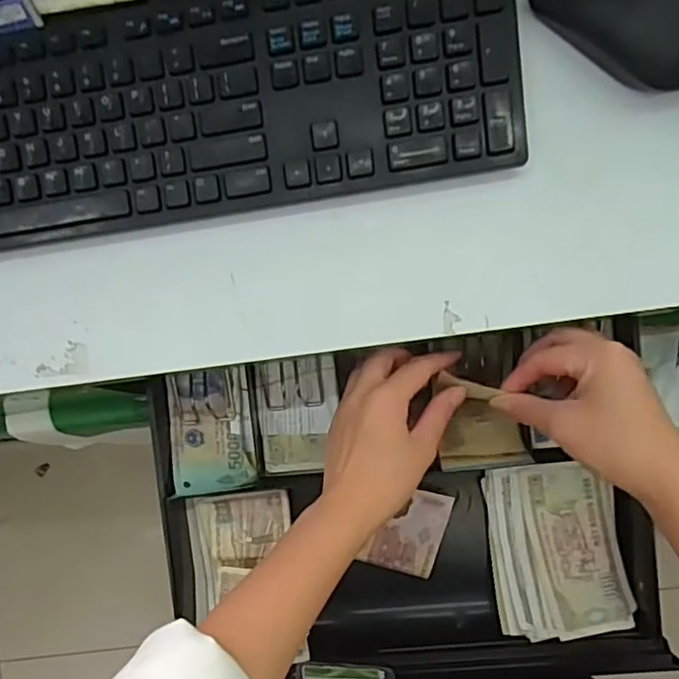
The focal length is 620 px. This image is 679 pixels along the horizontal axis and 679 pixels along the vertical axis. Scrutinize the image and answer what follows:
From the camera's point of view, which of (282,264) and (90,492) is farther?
(90,492)

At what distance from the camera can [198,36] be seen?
0.405 metres

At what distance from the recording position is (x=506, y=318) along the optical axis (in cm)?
39.3

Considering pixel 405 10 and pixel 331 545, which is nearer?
pixel 331 545

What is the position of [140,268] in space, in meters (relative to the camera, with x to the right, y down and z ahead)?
(-0.128, -0.042, 0.403)

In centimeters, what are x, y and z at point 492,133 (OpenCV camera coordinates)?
(8.7, -11.4, 39.4)

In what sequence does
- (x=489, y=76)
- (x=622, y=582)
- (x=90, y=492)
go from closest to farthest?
(x=489, y=76) → (x=622, y=582) → (x=90, y=492)

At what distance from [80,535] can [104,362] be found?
40.46 inches

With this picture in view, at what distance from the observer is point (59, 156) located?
1.324 ft

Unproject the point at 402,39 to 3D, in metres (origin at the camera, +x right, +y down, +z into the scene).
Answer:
(0.034, -0.166, 0.398)

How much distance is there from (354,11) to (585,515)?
37.2 cm

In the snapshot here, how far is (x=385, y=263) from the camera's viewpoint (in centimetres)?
40.1

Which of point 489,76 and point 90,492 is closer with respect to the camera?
point 489,76

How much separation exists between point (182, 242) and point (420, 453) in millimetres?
200

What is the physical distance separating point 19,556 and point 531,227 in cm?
126.2

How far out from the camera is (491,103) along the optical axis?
39.4 cm

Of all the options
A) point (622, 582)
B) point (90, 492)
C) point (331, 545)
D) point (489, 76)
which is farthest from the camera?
point (90, 492)

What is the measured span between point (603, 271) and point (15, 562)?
129.1 centimetres

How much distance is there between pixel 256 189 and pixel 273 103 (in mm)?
50

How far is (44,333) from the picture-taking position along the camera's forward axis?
405 millimetres

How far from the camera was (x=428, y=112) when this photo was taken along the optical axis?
0.395 meters

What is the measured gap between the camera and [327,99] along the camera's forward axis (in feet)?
1.308

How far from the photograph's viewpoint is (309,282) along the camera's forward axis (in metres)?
0.406
